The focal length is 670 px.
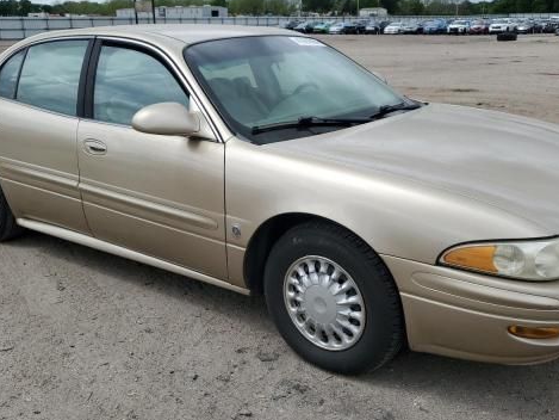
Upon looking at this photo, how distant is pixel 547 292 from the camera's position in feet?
8.06

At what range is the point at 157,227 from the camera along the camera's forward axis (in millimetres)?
3582

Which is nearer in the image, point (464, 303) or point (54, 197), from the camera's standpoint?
point (464, 303)

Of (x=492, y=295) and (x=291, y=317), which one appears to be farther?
(x=291, y=317)

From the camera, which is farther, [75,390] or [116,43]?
[116,43]

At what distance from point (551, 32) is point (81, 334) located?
64801 millimetres

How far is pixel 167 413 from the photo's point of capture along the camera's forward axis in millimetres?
2880

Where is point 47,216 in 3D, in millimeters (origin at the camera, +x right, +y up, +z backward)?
(-1502, -42, -4357)

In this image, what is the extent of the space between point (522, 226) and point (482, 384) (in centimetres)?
91

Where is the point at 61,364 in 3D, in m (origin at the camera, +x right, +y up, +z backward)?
(-1.06, -0.75, -3.29)

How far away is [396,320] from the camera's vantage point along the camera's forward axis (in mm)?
2790

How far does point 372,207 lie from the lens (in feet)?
8.97

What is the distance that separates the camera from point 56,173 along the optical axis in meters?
4.08

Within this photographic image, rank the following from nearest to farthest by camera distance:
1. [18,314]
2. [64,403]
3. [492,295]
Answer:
[492,295], [64,403], [18,314]

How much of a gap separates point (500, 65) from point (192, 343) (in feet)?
67.5

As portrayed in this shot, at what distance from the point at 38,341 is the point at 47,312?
0.37m

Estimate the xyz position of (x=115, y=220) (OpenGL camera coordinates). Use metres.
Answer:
(-0.93, -0.06, -3.82)

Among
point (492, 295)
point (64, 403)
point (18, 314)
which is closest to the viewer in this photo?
point (492, 295)

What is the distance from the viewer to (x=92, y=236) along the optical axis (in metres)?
4.10

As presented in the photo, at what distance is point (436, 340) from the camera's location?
272cm

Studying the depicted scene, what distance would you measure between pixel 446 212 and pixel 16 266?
10.3 ft

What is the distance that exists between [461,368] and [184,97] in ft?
6.35

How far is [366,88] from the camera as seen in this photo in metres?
4.08
